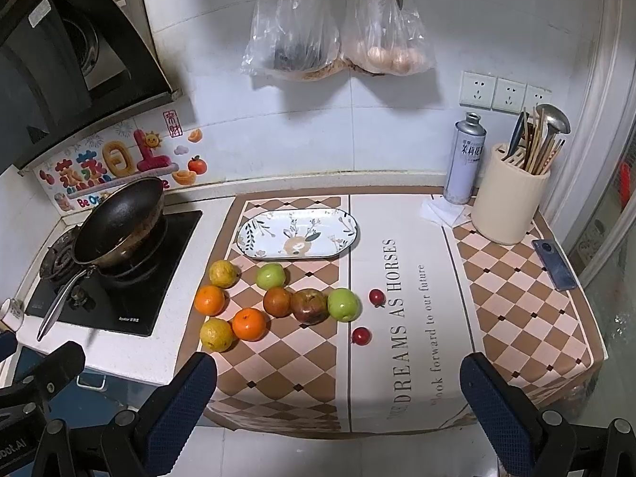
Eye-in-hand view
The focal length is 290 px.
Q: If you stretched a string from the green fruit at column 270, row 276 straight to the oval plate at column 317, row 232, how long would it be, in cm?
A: 17.8 cm
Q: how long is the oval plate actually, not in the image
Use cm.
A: 27.9 cm
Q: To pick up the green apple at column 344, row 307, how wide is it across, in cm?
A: 5.7 cm
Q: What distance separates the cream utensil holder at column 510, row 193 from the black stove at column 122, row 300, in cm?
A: 92.9 cm
